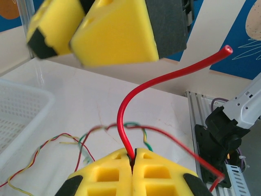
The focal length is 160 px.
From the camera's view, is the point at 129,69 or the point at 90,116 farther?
the point at 129,69

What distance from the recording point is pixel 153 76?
0.715 metres

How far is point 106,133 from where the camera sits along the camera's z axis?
18.19 inches

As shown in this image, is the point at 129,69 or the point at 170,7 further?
the point at 129,69

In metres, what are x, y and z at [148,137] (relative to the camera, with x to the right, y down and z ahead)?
(0.052, 0.119, 0.479)

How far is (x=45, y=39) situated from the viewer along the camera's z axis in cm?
11.6

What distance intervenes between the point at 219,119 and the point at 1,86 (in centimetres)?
55.0

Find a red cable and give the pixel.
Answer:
[120,119]

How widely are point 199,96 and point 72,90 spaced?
0.534 meters

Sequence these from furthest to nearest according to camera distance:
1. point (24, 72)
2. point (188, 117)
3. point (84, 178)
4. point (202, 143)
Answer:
1. point (24, 72)
2. point (188, 117)
3. point (202, 143)
4. point (84, 178)

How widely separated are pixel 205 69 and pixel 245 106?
13.28 inches

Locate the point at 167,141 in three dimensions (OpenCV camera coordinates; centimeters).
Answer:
(11.1, 13.0, 48.2)

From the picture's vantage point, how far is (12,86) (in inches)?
15.64

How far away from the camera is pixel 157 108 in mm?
589

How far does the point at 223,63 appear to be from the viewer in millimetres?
621

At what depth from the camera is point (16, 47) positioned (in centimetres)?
65.2

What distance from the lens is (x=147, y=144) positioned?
0.459 m

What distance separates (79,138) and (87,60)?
39.9 centimetres
